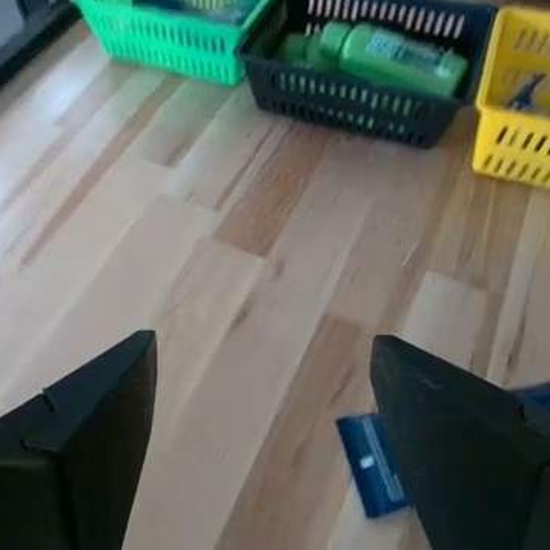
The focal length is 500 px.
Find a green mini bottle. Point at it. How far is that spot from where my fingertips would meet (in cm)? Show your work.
Where the fingertips would meet: at (266, 364), depth ≈ 11.0 cm
Green mini bottle: at (372, 51), depth ≈ 33.4 cm
Ahead = object depth - fingertip depth = 33.4 - 11.0 = 22.4 cm
Right of the fingertips ≈ 9.3 cm
Down from the fingertips ≈ -17.2 cm
Straight-line distance = sqrt(ahead^2 + right^2 + down^2) = sqrt(22.4^2 + 9.3^2 + (-17.2)^2) = 29.7 cm
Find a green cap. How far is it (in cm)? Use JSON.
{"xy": [337, 28], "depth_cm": 35.1}
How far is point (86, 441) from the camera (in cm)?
6.6
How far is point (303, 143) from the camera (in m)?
0.357
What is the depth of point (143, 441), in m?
0.095
